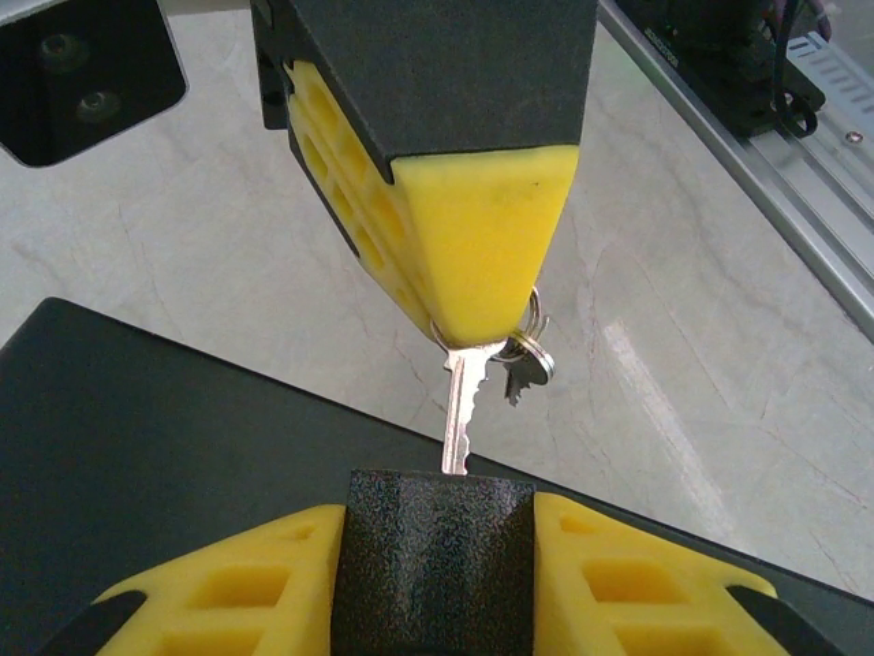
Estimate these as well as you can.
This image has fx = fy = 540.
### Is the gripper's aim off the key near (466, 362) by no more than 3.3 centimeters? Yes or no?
Yes

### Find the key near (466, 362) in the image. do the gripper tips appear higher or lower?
Lower

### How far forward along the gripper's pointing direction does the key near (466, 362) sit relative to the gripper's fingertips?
About 24 millimeters

